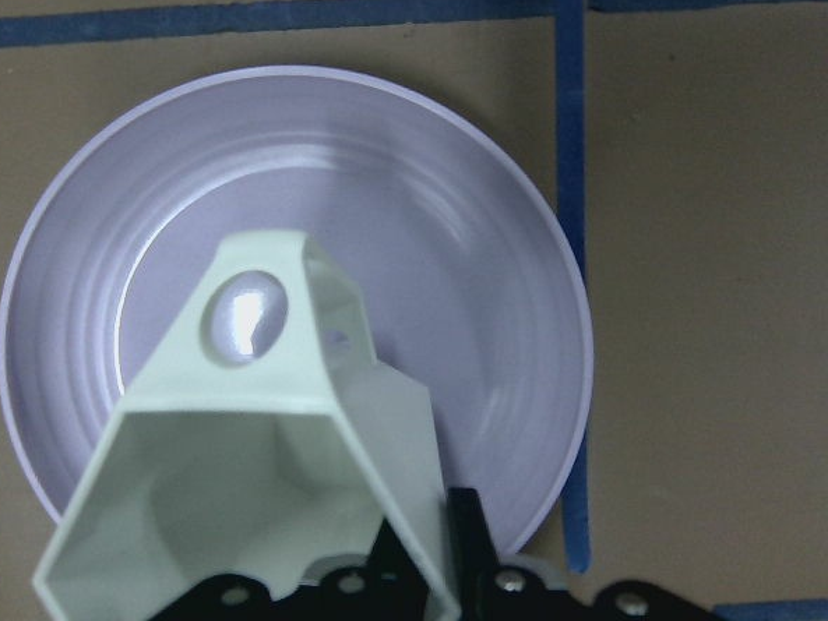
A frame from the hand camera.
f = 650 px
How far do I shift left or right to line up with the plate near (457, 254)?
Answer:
1.3 cm to the right
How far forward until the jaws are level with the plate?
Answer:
7.4 cm
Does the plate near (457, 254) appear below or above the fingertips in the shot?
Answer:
above
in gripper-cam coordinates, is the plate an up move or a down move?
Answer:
up
